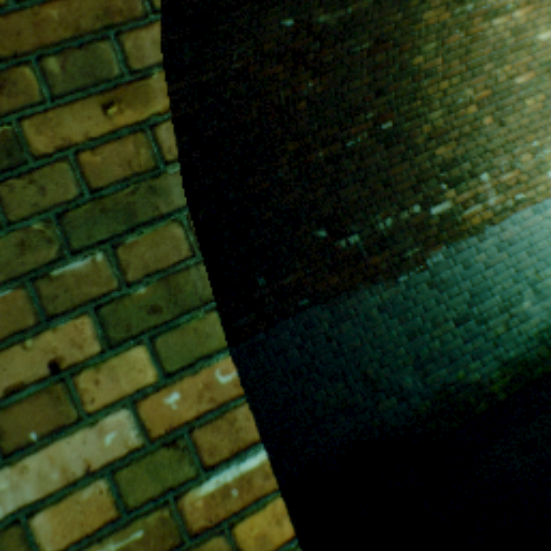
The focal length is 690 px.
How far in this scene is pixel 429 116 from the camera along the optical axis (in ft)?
23.8

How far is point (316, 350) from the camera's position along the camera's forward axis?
22.2 feet

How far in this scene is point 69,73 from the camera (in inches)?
47.6

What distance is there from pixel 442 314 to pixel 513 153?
203 cm

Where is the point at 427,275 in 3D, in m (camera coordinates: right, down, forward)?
(1.52, -0.04, 7.27)

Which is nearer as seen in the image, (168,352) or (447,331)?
(168,352)

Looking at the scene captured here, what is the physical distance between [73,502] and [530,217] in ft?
24.0

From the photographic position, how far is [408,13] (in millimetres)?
6459

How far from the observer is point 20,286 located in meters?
1.20

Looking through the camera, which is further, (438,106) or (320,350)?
(438,106)

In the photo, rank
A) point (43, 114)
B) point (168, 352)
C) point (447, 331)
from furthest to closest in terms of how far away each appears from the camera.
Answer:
point (447, 331), point (168, 352), point (43, 114)

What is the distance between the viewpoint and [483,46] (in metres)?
7.28

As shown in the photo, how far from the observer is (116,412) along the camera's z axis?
1.27 metres

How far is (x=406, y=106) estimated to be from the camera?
708 cm

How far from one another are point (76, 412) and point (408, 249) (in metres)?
6.24

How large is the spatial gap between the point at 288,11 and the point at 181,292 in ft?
15.8

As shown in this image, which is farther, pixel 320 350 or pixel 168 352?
pixel 320 350

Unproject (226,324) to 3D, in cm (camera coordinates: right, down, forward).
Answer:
(-49, 43, 650)

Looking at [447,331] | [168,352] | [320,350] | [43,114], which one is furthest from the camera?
[447,331]

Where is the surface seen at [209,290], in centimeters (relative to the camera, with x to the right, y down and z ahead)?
(-13, 2, 133)

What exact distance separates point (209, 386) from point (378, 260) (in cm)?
590

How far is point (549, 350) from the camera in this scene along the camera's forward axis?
25.0ft

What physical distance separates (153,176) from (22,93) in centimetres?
29
